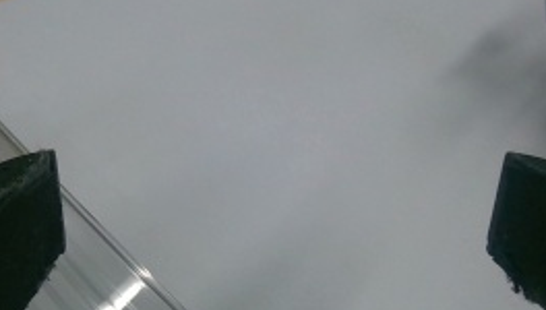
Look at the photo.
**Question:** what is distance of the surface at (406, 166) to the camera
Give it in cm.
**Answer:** It's roughly 29.6 centimeters from the lens.

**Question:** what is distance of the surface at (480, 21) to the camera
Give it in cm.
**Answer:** It's roughly 42.1 centimeters from the lens.

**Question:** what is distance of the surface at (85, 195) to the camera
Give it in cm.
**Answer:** It's roughly 24.4 centimeters from the lens.

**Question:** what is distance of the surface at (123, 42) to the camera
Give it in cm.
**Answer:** It's roughly 33.0 centimeters from the lens.

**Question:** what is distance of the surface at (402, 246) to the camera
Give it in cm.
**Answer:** It's roughly 25.8 centimeters from the lens.

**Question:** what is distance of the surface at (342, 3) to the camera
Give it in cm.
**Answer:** It's roughly 40.7 centimeters from the lens.

